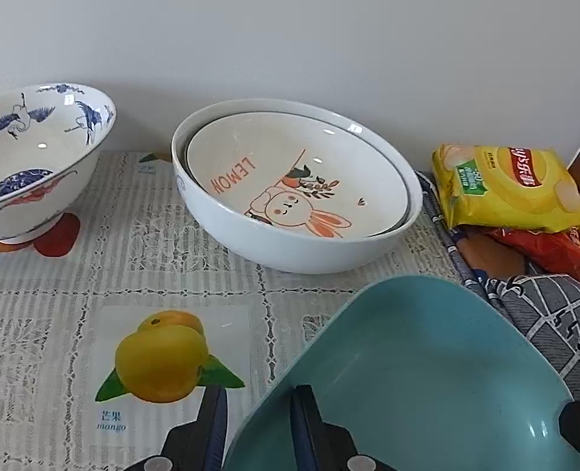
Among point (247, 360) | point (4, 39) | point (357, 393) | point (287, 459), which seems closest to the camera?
point (287, 459)

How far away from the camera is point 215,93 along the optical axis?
13.68 inches

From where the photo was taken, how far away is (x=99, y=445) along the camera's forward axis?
0.514 feet

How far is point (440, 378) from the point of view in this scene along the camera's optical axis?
0.471 feet

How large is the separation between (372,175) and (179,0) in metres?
0.240

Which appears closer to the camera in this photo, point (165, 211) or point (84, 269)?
point (84, 269)

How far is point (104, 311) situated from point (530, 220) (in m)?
0.395

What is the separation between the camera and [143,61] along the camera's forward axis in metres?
0.305

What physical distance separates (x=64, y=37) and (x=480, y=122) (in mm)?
482

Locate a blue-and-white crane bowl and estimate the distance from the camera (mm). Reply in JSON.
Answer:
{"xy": [12, 163], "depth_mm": 268}

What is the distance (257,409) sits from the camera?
0.334 feet

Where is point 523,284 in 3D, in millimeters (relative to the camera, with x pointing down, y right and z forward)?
(33, 210, 280)

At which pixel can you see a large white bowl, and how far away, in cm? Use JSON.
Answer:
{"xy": [293, 241], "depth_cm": 21.5}

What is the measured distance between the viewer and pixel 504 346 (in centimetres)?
13.9

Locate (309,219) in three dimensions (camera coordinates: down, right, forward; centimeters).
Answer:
(-1.3, 1.6, 30.7)

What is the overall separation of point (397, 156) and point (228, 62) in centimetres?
18.2

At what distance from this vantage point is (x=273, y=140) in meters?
0.349

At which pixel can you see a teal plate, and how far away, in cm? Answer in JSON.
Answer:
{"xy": [419, 414], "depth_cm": 13.4}

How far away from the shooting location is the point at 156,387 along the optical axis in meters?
0.189

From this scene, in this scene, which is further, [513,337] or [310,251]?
[310,251]
